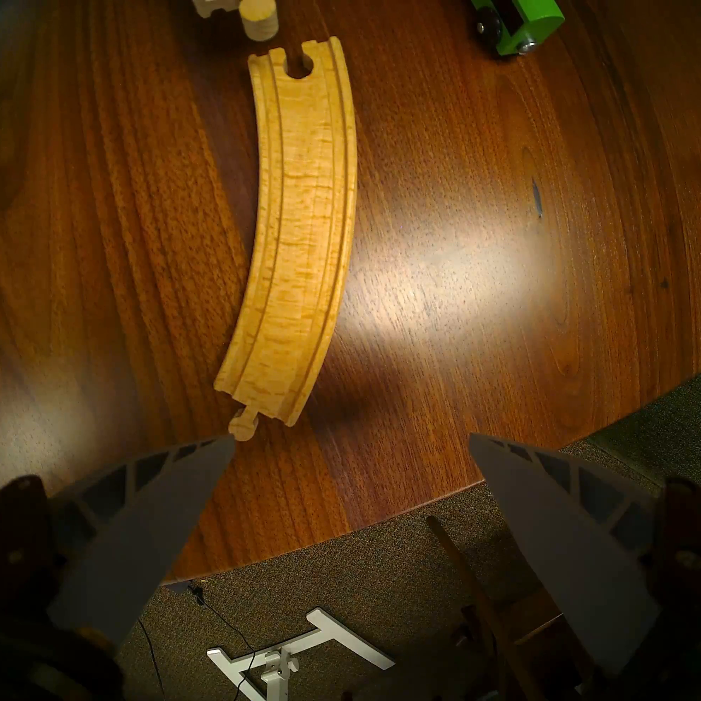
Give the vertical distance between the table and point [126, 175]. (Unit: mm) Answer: It's 0 millimeters up.
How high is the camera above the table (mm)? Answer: The camera is at 159 millimeters.
